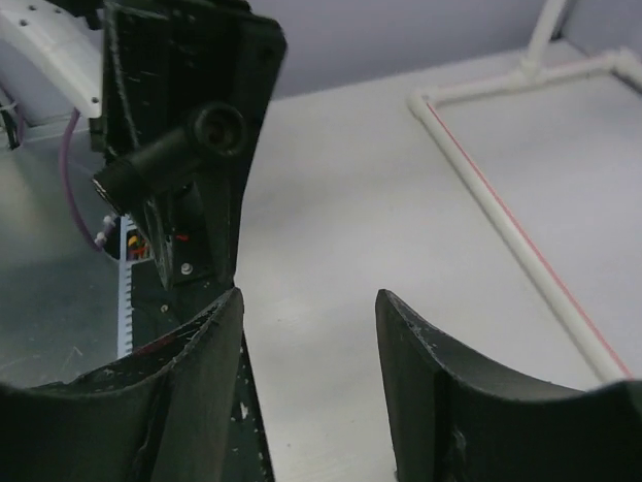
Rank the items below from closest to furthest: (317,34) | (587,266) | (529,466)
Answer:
(529,466), (587,266), (317,34)

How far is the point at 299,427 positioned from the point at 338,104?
51.1 centimetres

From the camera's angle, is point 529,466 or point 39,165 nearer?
point 529,466

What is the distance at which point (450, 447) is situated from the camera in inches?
2.68

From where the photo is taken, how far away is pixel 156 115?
0.574 ft

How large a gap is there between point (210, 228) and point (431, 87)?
55.1 centimetres

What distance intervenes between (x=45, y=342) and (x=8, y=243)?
176 millimetres

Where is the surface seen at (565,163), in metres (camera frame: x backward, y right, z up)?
(-0.573, 0.349, 0.111)

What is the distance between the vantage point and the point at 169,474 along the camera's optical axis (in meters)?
0.07

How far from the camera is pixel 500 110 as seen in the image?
653 millimetres

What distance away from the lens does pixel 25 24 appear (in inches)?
15.70

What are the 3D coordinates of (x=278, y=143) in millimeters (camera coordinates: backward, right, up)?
(-627, -65, 150)

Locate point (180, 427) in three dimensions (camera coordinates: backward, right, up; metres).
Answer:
(-0.076, -0.027, -0.036)

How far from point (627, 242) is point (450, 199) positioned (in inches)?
8.44

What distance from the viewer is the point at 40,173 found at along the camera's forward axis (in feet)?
1.98

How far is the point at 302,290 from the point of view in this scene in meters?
0.46

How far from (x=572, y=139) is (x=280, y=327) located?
0.52 meters

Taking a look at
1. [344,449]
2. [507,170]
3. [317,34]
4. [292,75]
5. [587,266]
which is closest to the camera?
[344,449]

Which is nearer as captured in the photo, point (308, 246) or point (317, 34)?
point (308, 246)

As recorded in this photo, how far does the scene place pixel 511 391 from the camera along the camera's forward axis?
0.207ft

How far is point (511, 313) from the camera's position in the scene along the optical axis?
0.44 m

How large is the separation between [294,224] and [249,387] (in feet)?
0.70
